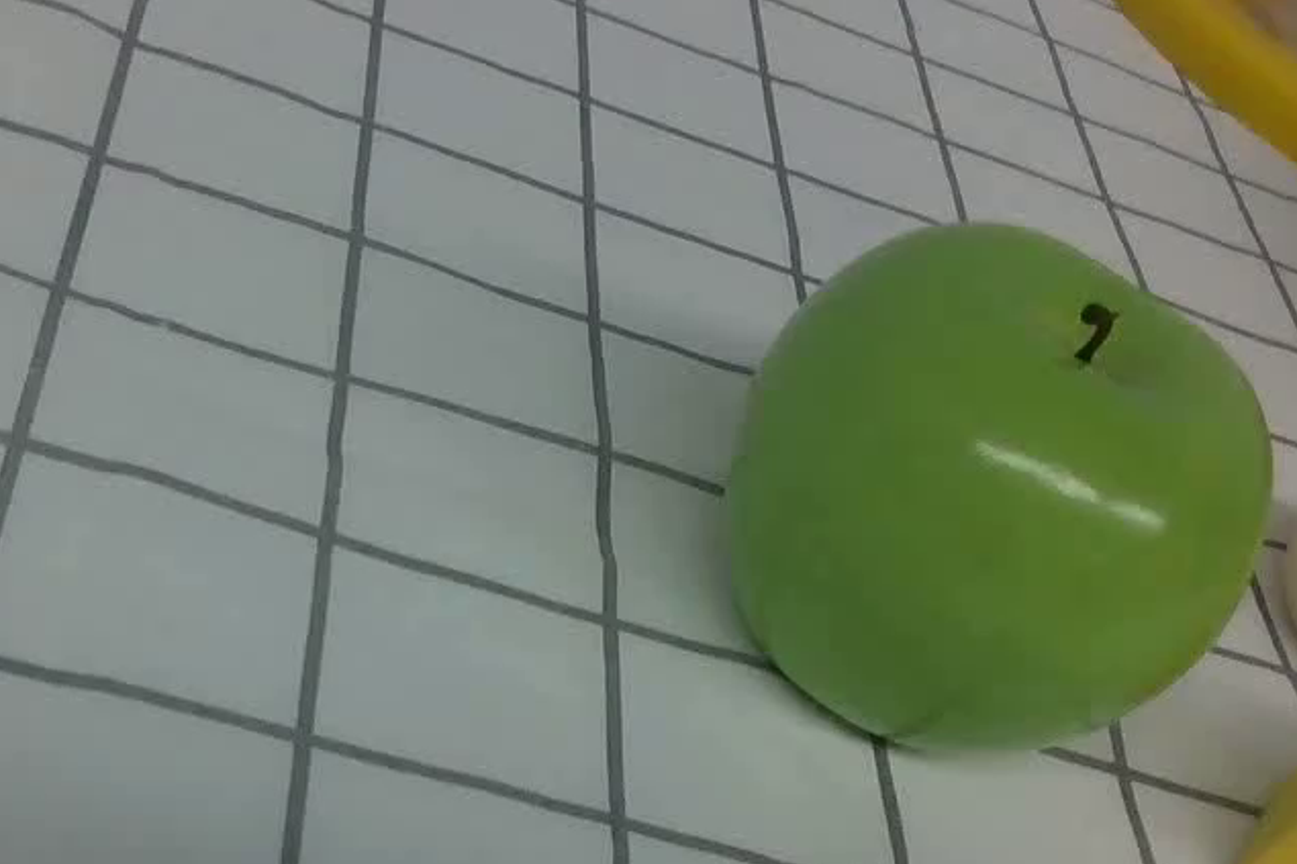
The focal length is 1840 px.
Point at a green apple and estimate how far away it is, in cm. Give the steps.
Location: (999, 472)
Edge pixels: (762, 365), (1214, 636)
Apparent size = sqrt((1214 - 762)^2 + (636 - 365)^2) = 527 px
Physical size ≈ 7.6 cm
Depth = focal length * physical size / apparent size = 1840 * 7.6 / 527 = 26.5 cm
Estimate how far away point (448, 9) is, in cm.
40.1
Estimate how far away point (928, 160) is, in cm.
44.0
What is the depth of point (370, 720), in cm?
25.6
